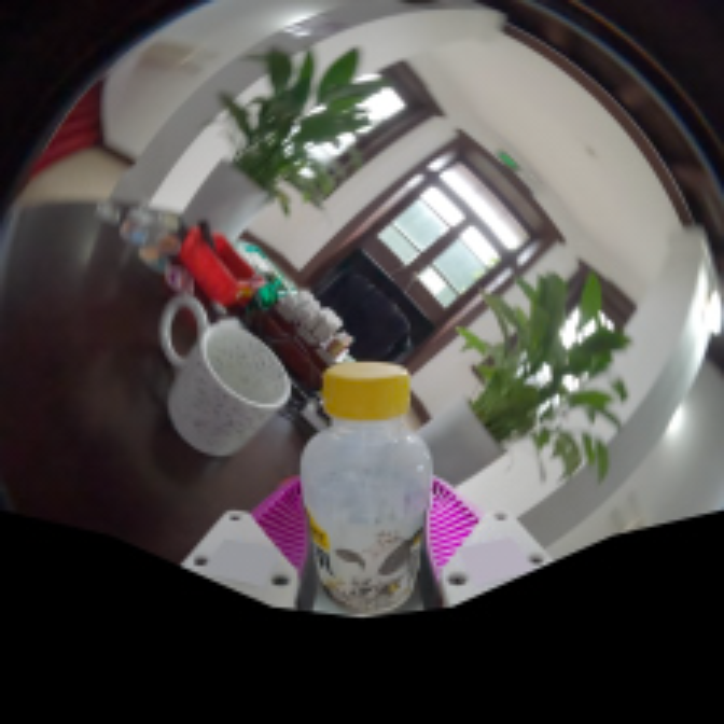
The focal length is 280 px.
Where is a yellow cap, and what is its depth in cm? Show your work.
Location: (350, 389)
Endpoints: (324, 391), (408, 391)
Size in pixels = 408 - 324 = 84 px
True size ≈ 3.1 cm
Distance from the camera = focal length * true size / size in pixels = 280 * 3.1 / 84 = 10.3 cm
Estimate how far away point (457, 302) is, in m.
3.419
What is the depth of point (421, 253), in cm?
340.2
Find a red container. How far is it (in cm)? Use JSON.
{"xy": [221, 273], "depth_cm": 36.1}
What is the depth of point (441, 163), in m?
2.920
